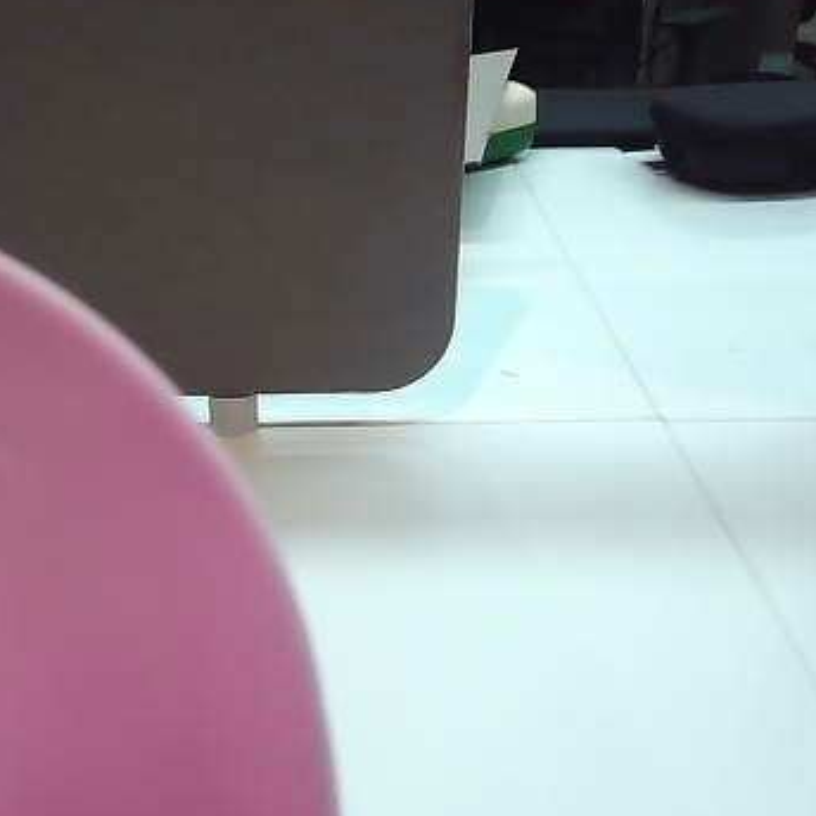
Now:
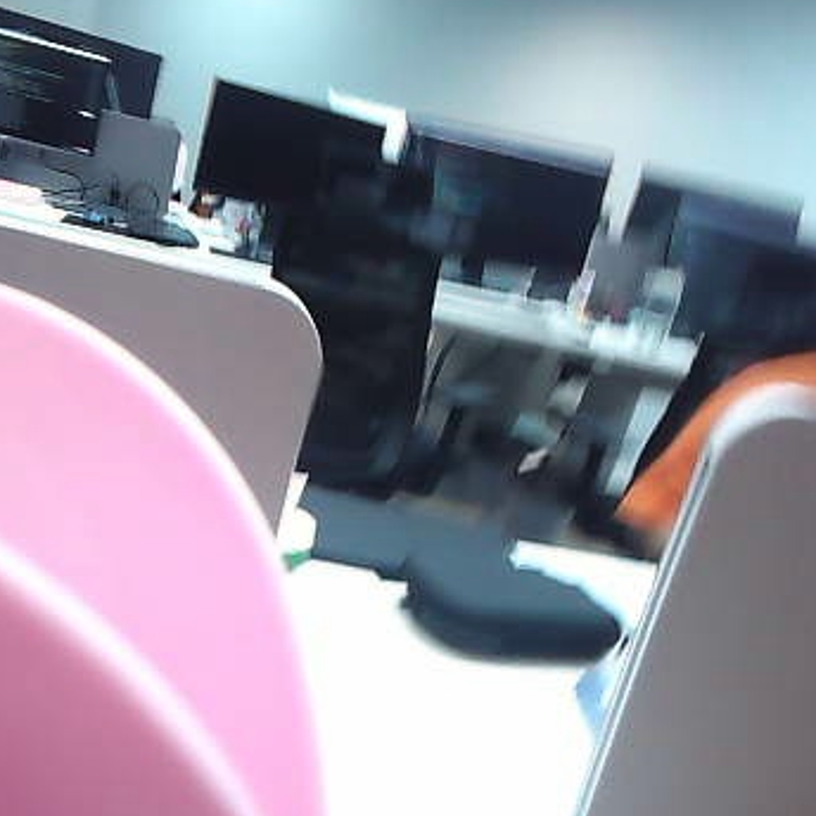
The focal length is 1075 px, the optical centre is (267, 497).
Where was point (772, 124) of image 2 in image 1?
out of view
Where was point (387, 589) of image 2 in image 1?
[633, 159]
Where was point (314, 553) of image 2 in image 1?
[536, 136]
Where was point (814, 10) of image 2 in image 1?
out of view
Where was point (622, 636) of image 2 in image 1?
out of view
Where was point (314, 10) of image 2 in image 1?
out of view
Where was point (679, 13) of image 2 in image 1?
out of view
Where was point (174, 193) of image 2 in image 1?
out of view
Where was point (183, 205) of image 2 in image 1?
out of view
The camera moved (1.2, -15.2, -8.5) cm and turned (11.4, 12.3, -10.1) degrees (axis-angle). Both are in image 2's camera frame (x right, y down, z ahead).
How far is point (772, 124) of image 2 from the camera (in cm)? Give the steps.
In image 1: out of view, so can't triangulate
Depth: about 473.8 cm
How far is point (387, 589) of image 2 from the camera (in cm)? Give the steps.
In image 1: (633, 159)
Lens distortion: small
Without the rotation = (633, 159) rotated by (-11.4, -12.3, 10.1) degrees = (412, 437)
Disparity in y = 437 - 589 = -152 px
Pixels from centre = 437 - 497 = -60 px
Depth = (focal length * move down - pixels from centre * move ahead) / disparity = (1075 * (-15.2) - (-60) * (-8.5)) / (-152) = (-16340 - 510) / (-152) = -16850 / (-152) = 110.9 cm
